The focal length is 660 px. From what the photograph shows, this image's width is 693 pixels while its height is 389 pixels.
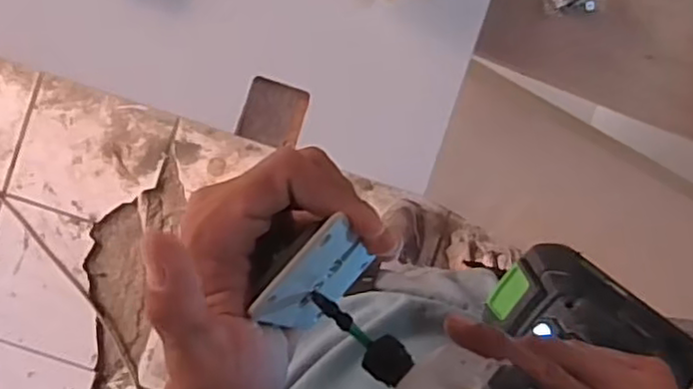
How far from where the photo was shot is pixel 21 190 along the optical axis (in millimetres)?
1397

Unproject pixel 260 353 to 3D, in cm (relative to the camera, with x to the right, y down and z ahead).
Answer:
(-3.5, 6.4, 26.5)

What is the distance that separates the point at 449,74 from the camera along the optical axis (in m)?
0.552

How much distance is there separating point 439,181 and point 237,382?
1195mm

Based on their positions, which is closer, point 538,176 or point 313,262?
point 313,262

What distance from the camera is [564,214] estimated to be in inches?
48.64

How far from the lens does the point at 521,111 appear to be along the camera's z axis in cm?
125.5

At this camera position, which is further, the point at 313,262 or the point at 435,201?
the point at 435,201

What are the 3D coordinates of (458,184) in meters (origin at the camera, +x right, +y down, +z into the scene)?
(0.237, -0.022, 1.396)

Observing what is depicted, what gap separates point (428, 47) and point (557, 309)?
25.3 cm

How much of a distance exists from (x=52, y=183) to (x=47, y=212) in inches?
2.56

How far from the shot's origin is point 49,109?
139.0 cm

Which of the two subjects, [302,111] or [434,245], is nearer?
[302,111]

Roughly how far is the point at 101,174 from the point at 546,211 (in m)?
0.917

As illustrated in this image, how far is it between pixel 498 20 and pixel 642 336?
299 mm

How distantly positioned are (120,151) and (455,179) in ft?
2.330

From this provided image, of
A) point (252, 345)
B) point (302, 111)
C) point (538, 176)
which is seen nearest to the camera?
point (252, 345)

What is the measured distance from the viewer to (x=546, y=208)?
1271 mm

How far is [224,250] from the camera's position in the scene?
261 mm

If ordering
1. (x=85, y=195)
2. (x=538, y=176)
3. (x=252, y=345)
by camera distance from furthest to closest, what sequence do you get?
(x=85, y=195), (x=538, y=176), (x=252, y=345)

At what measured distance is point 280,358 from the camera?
0.936 feet

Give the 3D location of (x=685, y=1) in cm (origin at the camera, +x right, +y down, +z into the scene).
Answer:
(29.4, -16.8, 57.3)

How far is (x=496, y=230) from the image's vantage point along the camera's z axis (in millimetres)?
1365
